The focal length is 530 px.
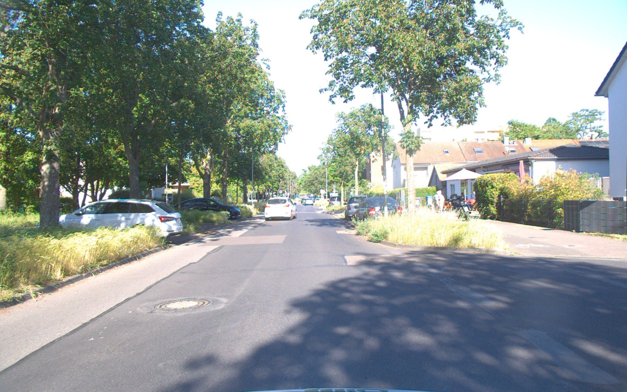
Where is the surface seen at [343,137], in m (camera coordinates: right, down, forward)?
(1.84, -3.99, 39.60)

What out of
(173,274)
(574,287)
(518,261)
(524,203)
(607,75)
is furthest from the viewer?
(607,75)

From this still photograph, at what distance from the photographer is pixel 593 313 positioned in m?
6.56

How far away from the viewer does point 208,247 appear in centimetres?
1641

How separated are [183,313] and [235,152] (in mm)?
43280

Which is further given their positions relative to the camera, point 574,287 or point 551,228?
point 551,228

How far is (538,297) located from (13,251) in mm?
8447

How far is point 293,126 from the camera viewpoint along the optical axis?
157 feet

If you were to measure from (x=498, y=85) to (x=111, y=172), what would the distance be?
27625 mm

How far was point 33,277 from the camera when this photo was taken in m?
9.23

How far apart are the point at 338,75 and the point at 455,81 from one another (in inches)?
171

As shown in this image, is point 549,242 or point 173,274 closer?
point 173,274

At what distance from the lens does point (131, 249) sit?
1373 centimetres

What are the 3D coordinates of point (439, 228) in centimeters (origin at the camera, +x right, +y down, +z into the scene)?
(350, 98, 1530)

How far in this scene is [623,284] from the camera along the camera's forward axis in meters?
8.49

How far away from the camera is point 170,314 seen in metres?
6.81

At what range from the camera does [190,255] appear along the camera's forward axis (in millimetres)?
14140

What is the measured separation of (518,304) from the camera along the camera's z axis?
7.07 meters

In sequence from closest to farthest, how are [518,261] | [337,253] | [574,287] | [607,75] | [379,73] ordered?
[574,287], [518,261], [337,253], [379,73], [607,75]

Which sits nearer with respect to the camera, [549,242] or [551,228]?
[549,242]

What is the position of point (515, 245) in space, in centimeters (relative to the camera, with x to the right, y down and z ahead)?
(546, 138, 1463)

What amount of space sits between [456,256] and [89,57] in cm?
1094

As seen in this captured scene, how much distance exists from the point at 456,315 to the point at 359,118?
34.2 m
